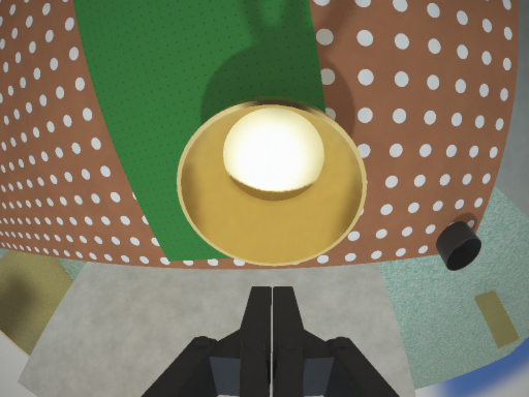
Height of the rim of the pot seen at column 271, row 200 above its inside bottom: 7 cm
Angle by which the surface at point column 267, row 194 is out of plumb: 88 degrees
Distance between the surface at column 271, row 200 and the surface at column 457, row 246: 27 cm
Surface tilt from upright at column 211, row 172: 19 degrees
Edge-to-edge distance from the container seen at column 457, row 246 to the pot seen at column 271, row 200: 17 cm
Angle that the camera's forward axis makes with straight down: 32 degrees
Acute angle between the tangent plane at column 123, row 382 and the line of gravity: 0 degrees
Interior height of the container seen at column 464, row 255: 3 cm
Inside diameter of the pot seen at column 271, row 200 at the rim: 12 cm
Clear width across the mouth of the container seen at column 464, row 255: 5 cm
